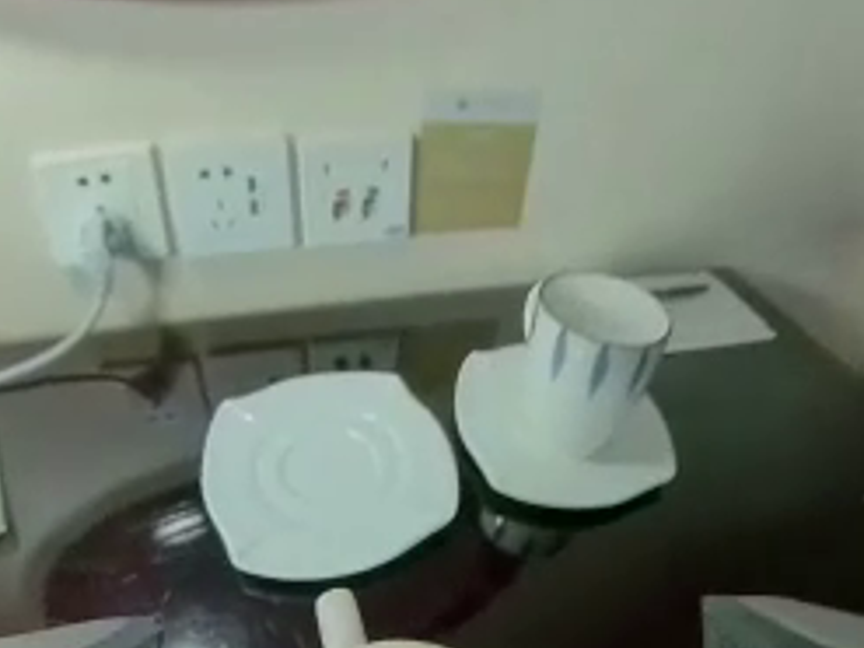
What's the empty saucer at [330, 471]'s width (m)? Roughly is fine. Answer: Around 0.14 metres.
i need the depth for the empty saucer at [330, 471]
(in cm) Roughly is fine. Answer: Around 30 centimetres.
